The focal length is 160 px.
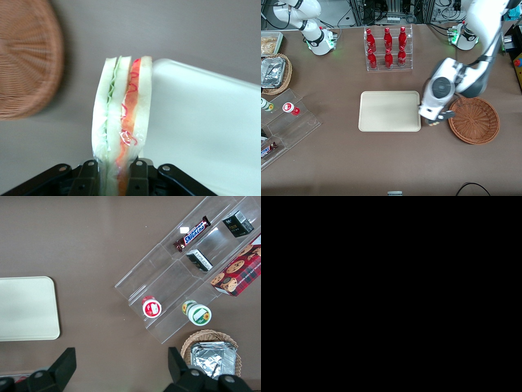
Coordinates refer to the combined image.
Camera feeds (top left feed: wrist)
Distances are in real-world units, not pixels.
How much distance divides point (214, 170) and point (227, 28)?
0.989 ft

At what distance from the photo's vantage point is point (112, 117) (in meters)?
0.127

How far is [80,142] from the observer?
14.98 inches

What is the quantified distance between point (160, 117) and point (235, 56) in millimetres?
181

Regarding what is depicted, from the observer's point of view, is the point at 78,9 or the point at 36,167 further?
the point at 36,167

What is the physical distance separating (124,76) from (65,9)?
247 millimetres

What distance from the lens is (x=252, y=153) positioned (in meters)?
0.338

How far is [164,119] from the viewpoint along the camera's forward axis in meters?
0.340

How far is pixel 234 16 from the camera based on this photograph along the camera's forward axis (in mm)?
274

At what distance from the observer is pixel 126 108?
12.8cm

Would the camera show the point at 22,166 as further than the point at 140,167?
Yes

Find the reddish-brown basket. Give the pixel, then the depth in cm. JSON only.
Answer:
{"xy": [24, 61], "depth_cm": 32.6}

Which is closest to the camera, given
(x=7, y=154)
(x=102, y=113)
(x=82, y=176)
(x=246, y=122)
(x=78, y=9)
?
(x=82, y=176)

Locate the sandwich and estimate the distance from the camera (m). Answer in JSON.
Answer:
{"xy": [122, 118], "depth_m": 0.126}

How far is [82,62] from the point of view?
12.73 inches

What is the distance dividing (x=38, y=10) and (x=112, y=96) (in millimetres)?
241

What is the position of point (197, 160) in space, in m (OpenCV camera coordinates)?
(0.150, 0.138, 0.359)

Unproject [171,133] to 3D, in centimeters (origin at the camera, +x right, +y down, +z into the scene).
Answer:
(8.8, 7.3, 34.7)

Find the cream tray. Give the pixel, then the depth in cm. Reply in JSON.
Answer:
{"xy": [204, 130], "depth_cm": 33.7}

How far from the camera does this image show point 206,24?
0.926ft
